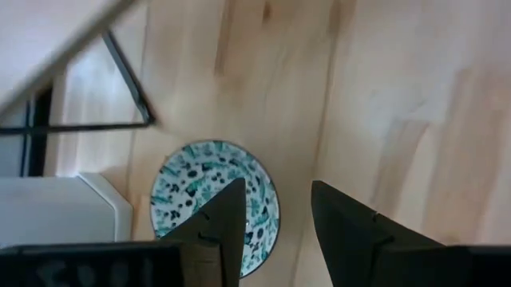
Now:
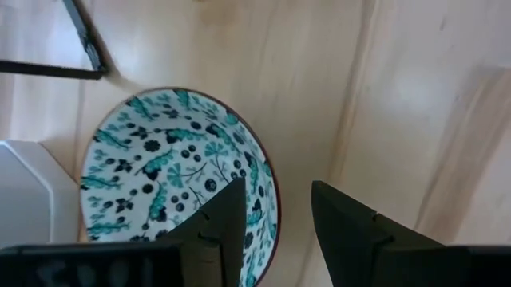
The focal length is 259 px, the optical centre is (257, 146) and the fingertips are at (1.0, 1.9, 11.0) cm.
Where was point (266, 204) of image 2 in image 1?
[271, 208]
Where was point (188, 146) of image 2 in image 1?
[216, 173]
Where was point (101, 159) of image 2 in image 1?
[162, 185]
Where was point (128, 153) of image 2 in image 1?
[178, 179]
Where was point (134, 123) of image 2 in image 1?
[184, 160]
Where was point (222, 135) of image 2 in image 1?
[240, 165]
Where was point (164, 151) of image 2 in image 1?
[199, 177]
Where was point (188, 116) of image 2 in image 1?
[218, 154]
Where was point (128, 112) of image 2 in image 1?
[183, 154]
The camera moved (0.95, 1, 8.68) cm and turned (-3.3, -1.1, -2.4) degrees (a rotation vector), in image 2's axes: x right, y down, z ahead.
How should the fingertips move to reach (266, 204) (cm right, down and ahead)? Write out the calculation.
Match in image 1: (271, 208)
Lens distortion: small
Corrected for the turn = (271, 208) rotated by (3.3, 1.1, 2.4) degrees = (274, 193)
Parallax in y = 193 − 204 = -11 px
Pixels from centre = 193 − 146 = 47 px
Depth = (focal length × move down − pixels from centre × move ahead) ÷ parallax = (259 × 1 − 47 × 8.68) ÷ (-11) = (259 − 407.96) ÷ (-11) = -148.96 ÷ (-11) = 13.5 cm
Right of the camera = (x − centre x) × depth ÷ focal length = (266 − 257) × 13.5 ÷ 259 = 0.5 cm
Down from the camera = (y − centre y) × depth ÷ focal length = (204 − 146) × 13.5 ÷ 259 = 3.0 cm
From the fingertips = (right, down, depth) − fingertips = (0.5, 3.0, 13.5) − (1.0, 1.9, 11.0) = (-0.5, 1.1, 2.5) cm
Between the fingers? no
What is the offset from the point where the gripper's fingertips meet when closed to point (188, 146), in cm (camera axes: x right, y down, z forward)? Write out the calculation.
Match in image 1: (216, 173)
Lens distortion: small
Corrected for the turn = (216, 173) rotated by (3.3, 1.1, 2.4) degrees = (220, 156)
Parallax in x = 220 − 188 = 32 px
Pixels from centre = 220 − 257 = -37 px
Depth = (focal length × move right − pixels from centre × move ahead) ÷ parallax = (259 × 0.95 − (-37) × 8.68) ÷ 32 = (246.05 − (-321.16)) ÷ 32 = 567.21 ÷ 32 = 17.7 cm
Right of the camera = (x − centre x) × depth ÷ focal length = (188 − 257) × 17.7 ÷ 259 = -4.7 cm
Down from the camera = (y − centre y) × depth ÷ focal length = (146 − 146) × 17.7 ÷ 259 = 0.0 cm
From the fingertips = (right, down, depth) − fingertips = (-4.7, 0.0, 17.7) − (1.0, 1.9, 11.0) = (-5.7, -1.9, 6.7) cm
Between the fingers? no
